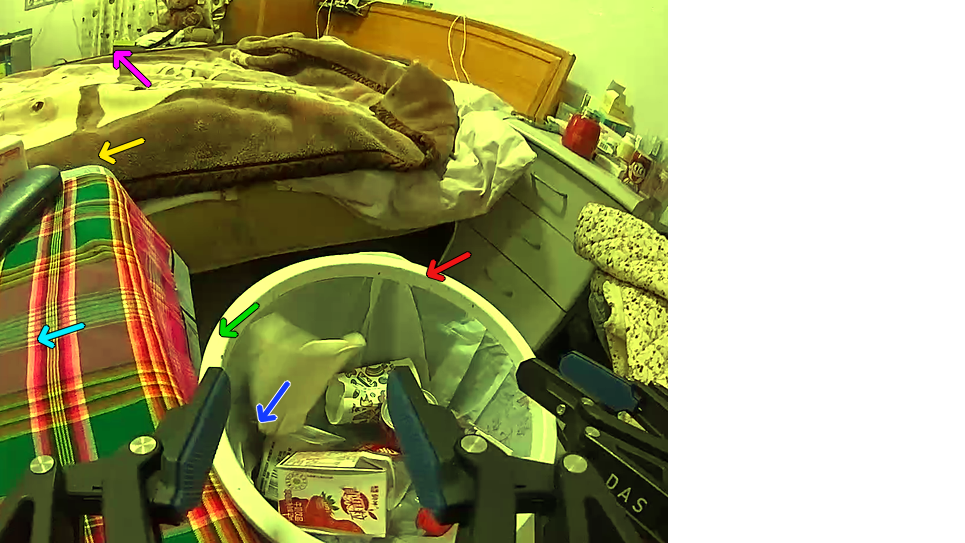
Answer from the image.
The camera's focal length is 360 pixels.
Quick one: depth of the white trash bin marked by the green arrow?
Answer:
Around 21.4 centimeters
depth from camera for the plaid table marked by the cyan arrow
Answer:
Around 17.5 centimeters
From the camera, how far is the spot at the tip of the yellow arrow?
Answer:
Around 46.1 centimeters
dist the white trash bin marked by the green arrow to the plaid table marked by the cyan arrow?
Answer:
Around 12.8 centimeters
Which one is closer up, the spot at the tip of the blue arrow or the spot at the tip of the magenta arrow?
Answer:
The spot at the tip of the blue arrow
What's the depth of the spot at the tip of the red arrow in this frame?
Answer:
Around 29.7 centimeters
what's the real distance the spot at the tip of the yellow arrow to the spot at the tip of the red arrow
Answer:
Around 50.5 centimeters
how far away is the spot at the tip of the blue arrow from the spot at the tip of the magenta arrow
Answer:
Around 183.0 centimeters
